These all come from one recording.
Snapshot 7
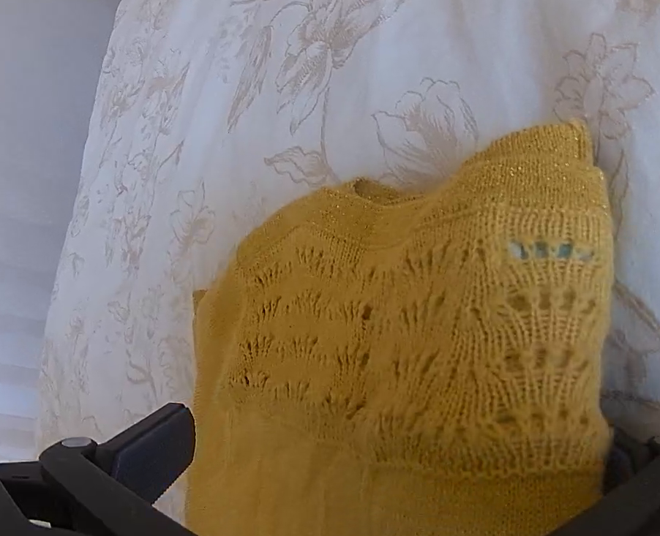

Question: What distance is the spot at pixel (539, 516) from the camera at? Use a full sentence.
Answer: Relative to the camera, the spot at pixel (539, 516) sits at a depth of 91 millimetres.

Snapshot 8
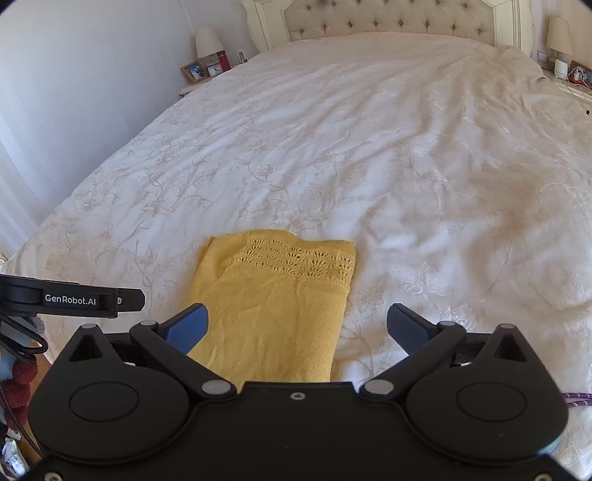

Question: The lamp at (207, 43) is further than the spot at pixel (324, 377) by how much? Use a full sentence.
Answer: The lamp at (207, 43) is more remote from the camera than the spot at pixel (324, 377) by 1216 millimetres.

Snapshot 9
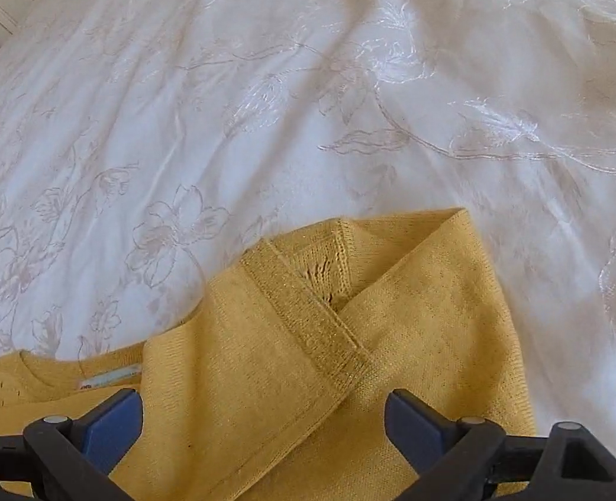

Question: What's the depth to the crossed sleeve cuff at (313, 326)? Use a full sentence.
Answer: The crossed sleeve cuff at (313, 326) appears at a camera distance of 176 millimetres.

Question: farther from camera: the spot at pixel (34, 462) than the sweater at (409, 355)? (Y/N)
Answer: N

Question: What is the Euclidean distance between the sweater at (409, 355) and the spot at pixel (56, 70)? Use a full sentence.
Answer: Measured in 3D, the distance from the sweater at (409, 355) to the spot at pixel (56, 70) is 669 millimetres.

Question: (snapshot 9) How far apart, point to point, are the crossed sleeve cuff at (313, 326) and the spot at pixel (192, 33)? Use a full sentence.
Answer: As the crow flies, the crossed sleeve cuff at (313, 326) to the spot at pixel (192, 33) is 337 millimetres.

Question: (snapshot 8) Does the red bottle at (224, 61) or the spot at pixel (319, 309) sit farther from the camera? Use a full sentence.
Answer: Looking at the red bottle at (224, 61) and the spot at pixel (319, 309), the one further back is the red bottle at (224, 61).

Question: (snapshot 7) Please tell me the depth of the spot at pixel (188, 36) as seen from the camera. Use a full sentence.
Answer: Judging by eye, the spot at pixel (188, 36) is 411 millimetres from the camera.

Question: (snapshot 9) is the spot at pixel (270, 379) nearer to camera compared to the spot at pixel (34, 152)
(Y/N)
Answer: Y

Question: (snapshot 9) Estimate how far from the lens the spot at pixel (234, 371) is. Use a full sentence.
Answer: Relative to the camera, the spot at pixel (234, 371) sits at a depth of 183 millimetres.

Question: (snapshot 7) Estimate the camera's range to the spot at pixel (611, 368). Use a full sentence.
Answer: The photo places the spot at pixel (611, 368) at a depth of 113 millimetres.

